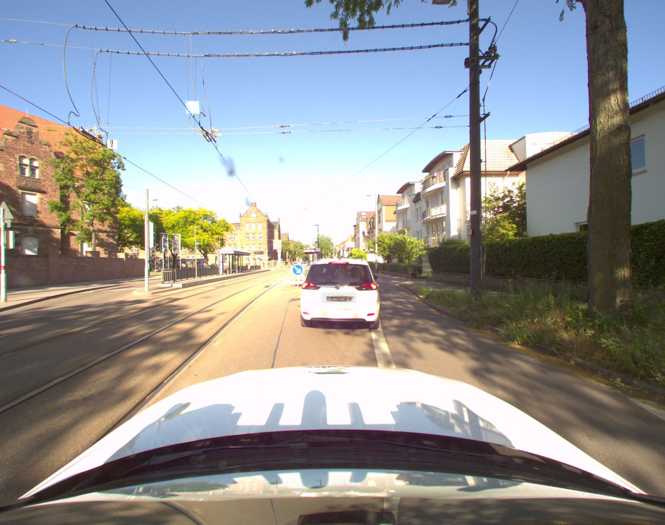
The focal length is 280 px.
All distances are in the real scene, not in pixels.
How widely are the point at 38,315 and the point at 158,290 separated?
649 centimetres

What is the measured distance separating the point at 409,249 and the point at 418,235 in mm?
6912

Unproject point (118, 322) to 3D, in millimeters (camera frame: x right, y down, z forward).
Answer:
(-5934, 1638, 7518)

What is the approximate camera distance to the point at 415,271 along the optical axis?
23.5 m

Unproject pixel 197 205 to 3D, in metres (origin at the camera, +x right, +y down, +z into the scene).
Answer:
(-27.66, -11.53, 56.09)

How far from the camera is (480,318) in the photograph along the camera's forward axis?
651 cm

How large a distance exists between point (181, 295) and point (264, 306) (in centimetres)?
662

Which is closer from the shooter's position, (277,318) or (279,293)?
(277,318)

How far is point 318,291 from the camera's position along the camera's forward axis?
5.98 meters

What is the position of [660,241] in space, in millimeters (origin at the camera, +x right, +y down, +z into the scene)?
(7700, -503, 6809)

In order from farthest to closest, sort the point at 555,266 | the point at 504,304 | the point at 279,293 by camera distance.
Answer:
1. the point at 279,293
2. the point at 555,266
3. the point at 504,304

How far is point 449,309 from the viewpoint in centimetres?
857

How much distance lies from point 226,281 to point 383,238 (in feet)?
63.2

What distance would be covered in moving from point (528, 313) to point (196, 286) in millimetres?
19078

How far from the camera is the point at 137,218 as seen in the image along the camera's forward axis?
53807mm

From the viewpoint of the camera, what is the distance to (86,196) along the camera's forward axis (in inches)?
1187

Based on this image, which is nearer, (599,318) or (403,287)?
(599,318)

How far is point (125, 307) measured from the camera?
10.1 metres

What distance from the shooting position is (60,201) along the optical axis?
3224 centimetres

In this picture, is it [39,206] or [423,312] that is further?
[39,206]

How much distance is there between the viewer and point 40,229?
1187 inches

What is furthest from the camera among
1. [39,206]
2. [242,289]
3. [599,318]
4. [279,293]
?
[39,206]

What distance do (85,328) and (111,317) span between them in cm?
132
